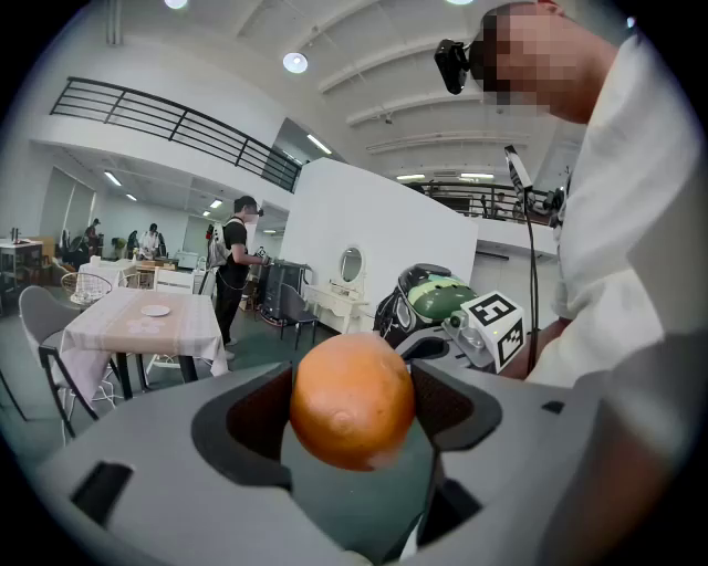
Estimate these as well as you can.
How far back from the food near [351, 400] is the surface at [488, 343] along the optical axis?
approximately 0.10 m

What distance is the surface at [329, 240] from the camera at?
approximately 2.97 m

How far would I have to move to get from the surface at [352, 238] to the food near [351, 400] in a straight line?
approximately 2.74 m

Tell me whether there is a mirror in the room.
Yes, there is.

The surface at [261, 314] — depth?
approximately 2.71 m

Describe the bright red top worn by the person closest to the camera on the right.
The top worn by the person on the right is white, not bright red.

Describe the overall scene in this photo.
A grey gripper holds a round orange object in the foreground of a large, white-walled indoor space. A person in a white top leans in on the right, and someone in dark clothes stands further back. Tables, chairs and a white vanity with a mirror are spread around the room, with a railed upper level above.

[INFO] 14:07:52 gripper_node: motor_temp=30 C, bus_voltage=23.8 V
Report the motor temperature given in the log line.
The log line gives a motor temperature of 30 C.

